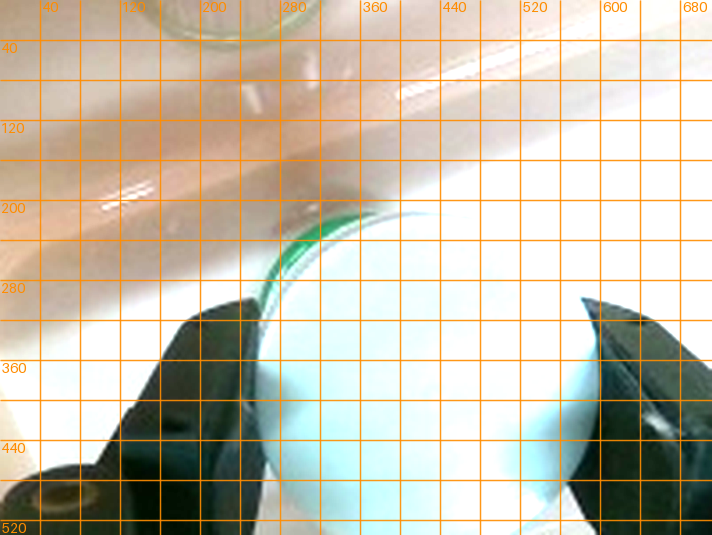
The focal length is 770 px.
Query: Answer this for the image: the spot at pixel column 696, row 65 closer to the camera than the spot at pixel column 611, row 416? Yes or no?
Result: no
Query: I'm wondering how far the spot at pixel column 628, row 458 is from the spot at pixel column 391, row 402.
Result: about 2.5 cm
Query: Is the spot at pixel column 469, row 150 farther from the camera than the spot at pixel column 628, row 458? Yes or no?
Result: yes
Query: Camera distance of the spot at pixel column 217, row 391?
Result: about 7.9 cm
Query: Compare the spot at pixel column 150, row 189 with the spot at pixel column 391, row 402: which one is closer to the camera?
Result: the spot at pixel column 391, row 402
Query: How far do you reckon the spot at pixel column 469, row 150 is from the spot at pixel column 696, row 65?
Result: about 4.7 cm
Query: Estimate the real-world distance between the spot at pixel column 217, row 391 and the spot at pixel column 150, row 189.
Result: about 7.5 cm
